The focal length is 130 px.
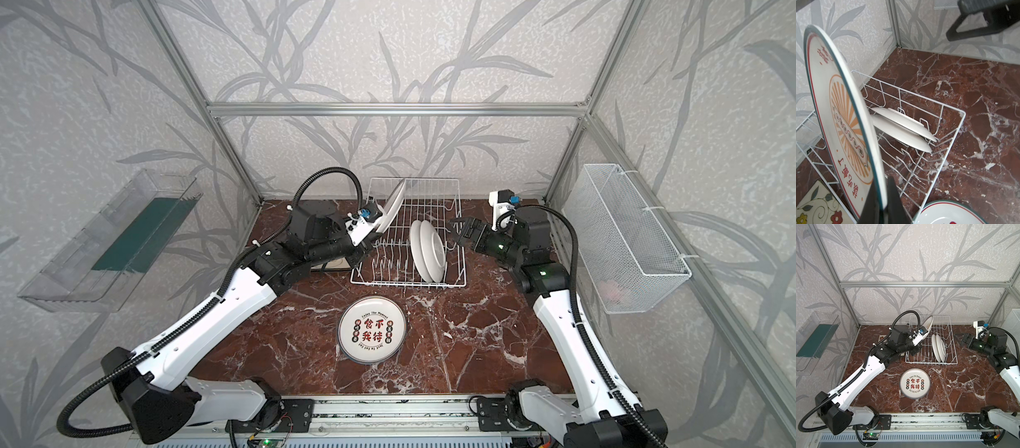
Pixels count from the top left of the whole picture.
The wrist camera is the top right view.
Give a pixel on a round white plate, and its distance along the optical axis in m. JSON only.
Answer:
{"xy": [841, 116], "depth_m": 0.134}

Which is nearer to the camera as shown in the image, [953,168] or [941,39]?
[953,168]

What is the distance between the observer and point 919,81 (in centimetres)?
58.3

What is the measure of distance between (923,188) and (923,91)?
33.5 centimetres

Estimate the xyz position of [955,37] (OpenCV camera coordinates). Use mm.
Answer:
(74, -113, 223)

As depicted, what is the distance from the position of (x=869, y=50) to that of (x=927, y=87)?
1.157 feet

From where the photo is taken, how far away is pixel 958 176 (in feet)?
1.239

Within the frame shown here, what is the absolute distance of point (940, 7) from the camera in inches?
19.06

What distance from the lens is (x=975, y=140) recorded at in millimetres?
427

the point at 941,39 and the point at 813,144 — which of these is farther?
the point at 941,39

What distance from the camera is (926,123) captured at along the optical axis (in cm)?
47.2

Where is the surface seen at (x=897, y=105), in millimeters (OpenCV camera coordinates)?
(-49, -27, 532)

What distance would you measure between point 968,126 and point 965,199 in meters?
0.197

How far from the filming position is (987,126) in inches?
17.59

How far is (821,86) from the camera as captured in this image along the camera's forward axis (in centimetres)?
14.8

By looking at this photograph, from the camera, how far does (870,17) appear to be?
58.0cm

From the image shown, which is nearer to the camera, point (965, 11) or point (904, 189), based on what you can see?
point (965, 11)

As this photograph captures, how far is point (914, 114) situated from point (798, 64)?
0.446m
